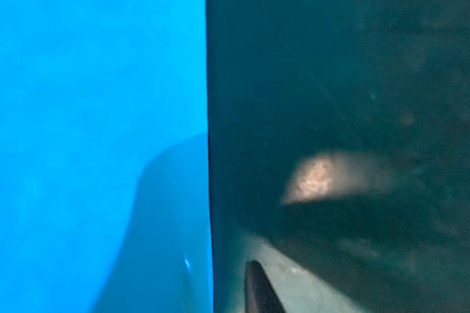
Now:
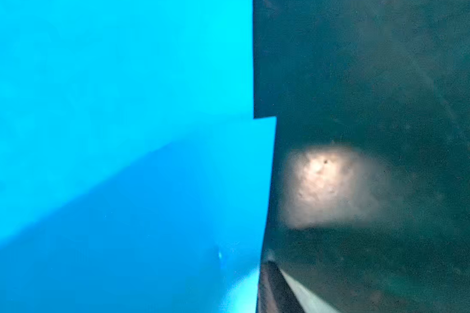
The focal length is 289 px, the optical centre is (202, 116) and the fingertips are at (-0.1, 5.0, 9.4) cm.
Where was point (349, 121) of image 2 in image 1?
[277, 126]
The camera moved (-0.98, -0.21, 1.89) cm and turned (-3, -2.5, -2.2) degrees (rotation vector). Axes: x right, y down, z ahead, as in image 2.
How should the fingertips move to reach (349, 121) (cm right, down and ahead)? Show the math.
Match in image 1: (277, 126)
Lens distortion: small
With the camera's turn undone = (277, 126) rotated by (3, 2.5, 2.2) degrees = (290, 114)
Parallax in x = 290 − 349 = -59 px
Pixels from centre = 290 − 202 = 88 px
Depth = (focal length × move right − pixels from centre × move ahead) ÷ parallax = (289 × (-0.98) − 88 × 1.89) ÷ (-59) = (-283.22 − 166.32) ÷ (-59) = -449.54 ÷ (-59) = 7.6 cm
Right of the camera = (x − centre x) × depth ÷ focal length = (349 − 202) × 7.6 ÷ 289 = 3.9 cm
Down from the camera = (y − centre y) × depth ÷ focal length = (121 − 116) × 7.6 ÷ 289 = 0.1 cm
From the fingertips = (right, down, depth) − fingertips = (3.9, 0.1, 7.6) − (-0.1, 5.0, 9.4) = (4.0, -4.9, -1.8) cm
Would the fingertips close on that exact spot? no
